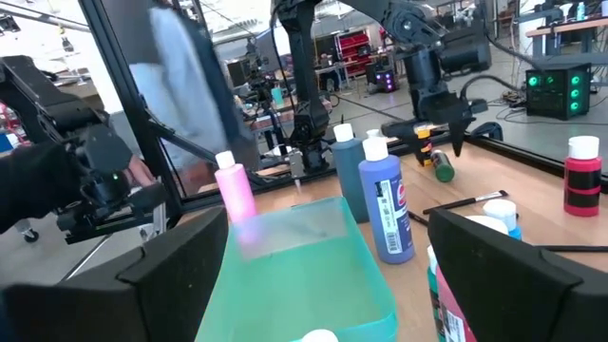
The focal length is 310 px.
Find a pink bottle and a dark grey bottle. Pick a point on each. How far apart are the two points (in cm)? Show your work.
Pink bottle: pixel (231, 176), depth ≈ 50.2 cm
Dark grey bottle: pixel (347, 147), depth ≈ 47.2 cm
Offset across the image ≈ 18.9 cm
Depth offset = 50.2 - 47.2 = 3.0 cm
Total distance = √(offset across the image² + depth offset²) = √(18.9² + 3.0²) = 19.1 cm
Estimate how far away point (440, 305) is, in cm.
25.5
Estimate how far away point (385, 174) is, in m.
0.357
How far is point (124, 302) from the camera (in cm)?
5.4
